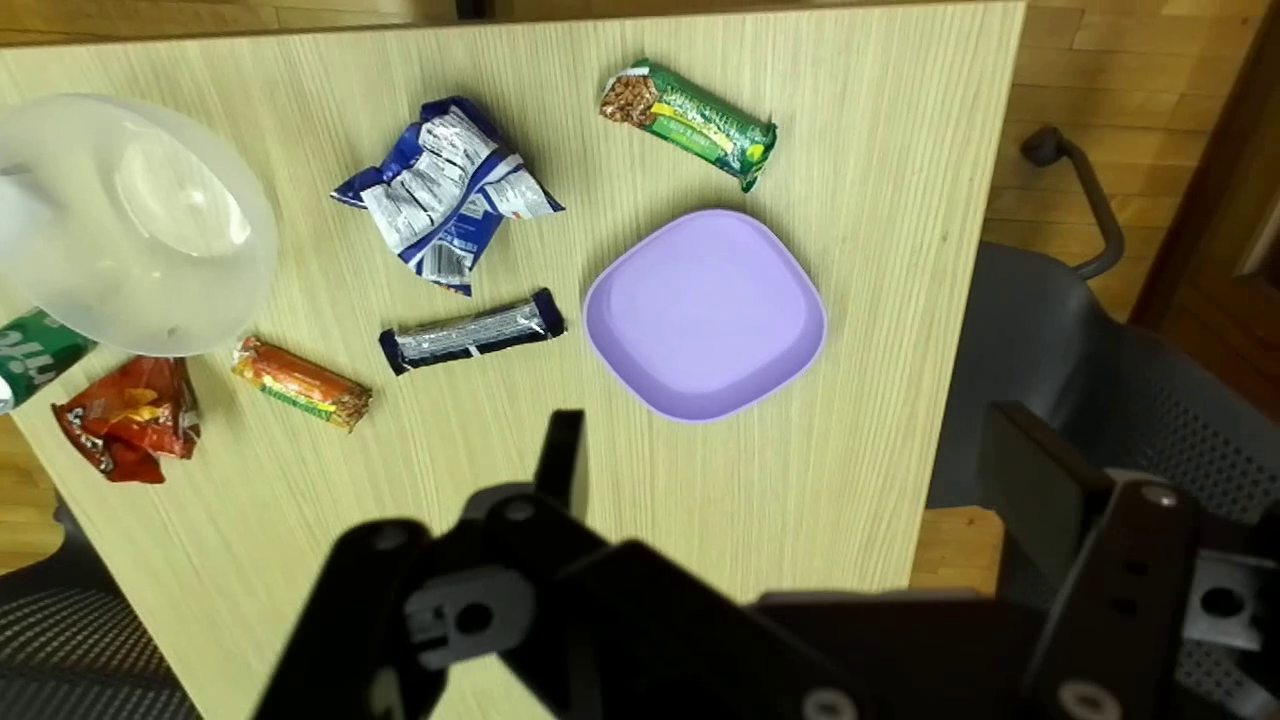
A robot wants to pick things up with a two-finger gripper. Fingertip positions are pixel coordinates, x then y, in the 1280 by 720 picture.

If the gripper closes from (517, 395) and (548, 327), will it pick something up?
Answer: No

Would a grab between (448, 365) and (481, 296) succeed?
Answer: Yes

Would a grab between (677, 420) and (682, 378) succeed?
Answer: Yes

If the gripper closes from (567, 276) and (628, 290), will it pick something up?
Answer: Yes

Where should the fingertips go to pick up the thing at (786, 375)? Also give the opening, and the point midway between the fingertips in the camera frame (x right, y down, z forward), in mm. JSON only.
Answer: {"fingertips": [[770, 271], [806, 247]], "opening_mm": 35, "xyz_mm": [117, -76, 603]}

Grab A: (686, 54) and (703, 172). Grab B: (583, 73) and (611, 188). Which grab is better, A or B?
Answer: A

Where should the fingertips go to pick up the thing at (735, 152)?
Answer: [[673, 153], [716, 77]]

